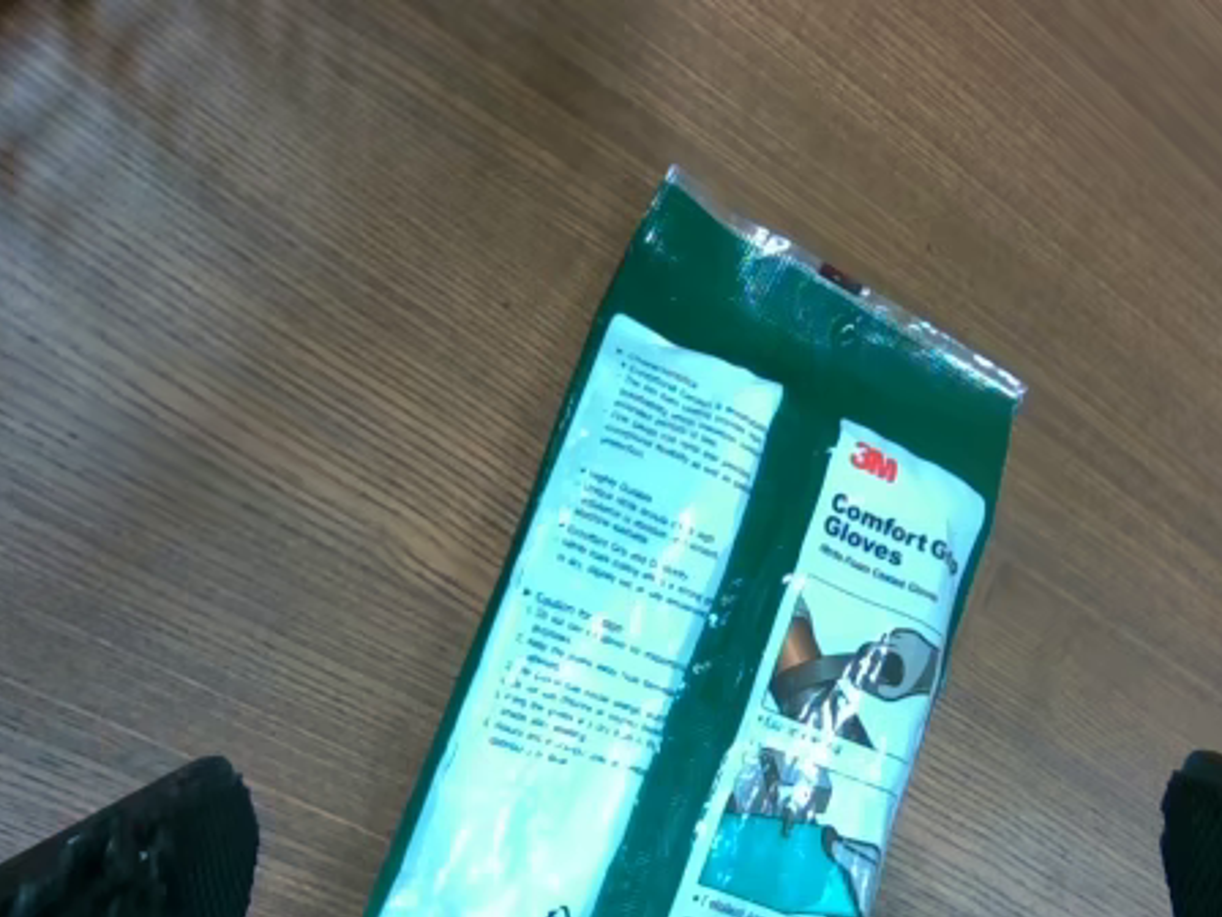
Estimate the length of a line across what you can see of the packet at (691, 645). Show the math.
Physical span ≈ 12.4 cm
Opposite edges: (502, 572), (919, 734)
Span in pixels = √((919 − 502)² + (734 − 572)²) = 447 px
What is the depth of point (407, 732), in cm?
21.5
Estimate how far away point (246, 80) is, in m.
0.22
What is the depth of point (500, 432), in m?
0.23
